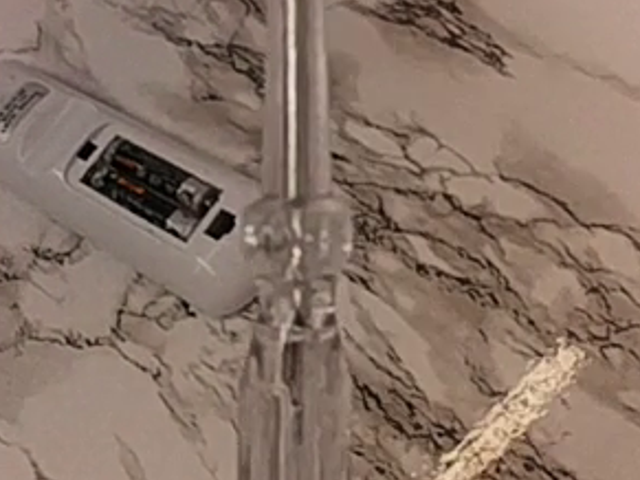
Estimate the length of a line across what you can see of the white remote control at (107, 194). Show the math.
Real span ≈ 4.2 cm
Edges: (83, 234), (148, 129)
Span in pixels = √((148 - 83)² + (234 - 129)²) = 123 px
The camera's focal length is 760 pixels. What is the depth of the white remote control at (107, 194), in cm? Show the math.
Distance from the camera = focal length · real span / span in pixels = 760 · 4.2 / 123 = 26.0 cm
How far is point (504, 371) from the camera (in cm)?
22.2
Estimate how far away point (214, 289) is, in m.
0.232
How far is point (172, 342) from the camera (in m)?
0.237
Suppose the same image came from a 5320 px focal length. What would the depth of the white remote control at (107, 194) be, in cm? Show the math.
Distance from the camera = focal length · real span / span in pixels = 5320 · 4.2 / 123 = 181.7 cm
